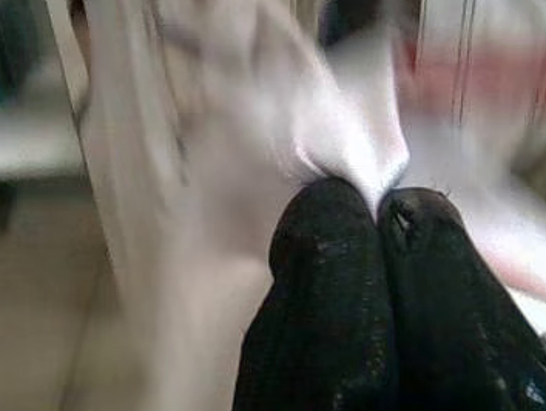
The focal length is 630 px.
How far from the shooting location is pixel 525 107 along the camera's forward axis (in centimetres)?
41.6

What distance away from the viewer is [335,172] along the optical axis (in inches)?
4.22

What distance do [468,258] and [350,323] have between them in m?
0.018

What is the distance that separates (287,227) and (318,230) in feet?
0.033

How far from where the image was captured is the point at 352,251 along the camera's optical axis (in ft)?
0.243

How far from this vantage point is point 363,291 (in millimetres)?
69

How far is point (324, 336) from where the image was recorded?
63mm

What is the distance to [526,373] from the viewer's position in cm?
6.1

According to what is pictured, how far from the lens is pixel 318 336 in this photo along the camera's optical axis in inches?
2.50

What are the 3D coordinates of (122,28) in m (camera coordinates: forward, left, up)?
(0.505, 0.120, 0.142)

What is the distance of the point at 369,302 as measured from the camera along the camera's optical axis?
68 mm

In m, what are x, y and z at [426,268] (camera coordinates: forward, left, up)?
(0.072, -0.018, -0.007)

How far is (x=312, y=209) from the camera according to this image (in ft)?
0.275

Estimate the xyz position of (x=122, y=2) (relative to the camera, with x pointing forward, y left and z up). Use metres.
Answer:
(0.493, 0.117, 0.159)
